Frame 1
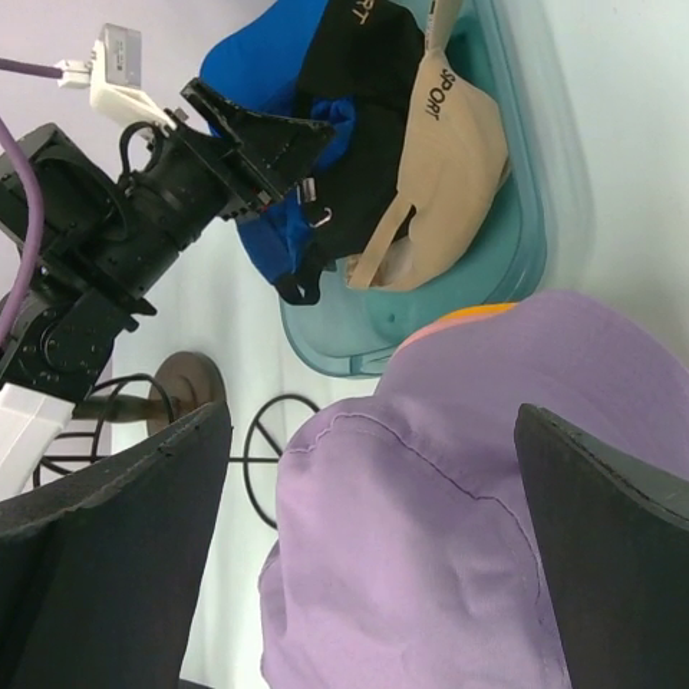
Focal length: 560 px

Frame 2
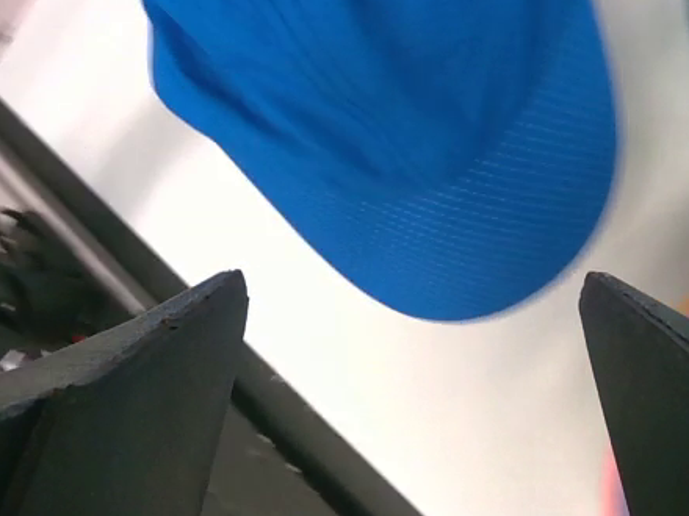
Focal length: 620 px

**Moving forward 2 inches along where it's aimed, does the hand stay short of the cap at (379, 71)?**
Yes.

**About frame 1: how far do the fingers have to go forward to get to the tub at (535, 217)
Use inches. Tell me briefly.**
Roughly 8 inches.

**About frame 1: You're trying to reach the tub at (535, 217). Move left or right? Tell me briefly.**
Right, I think.

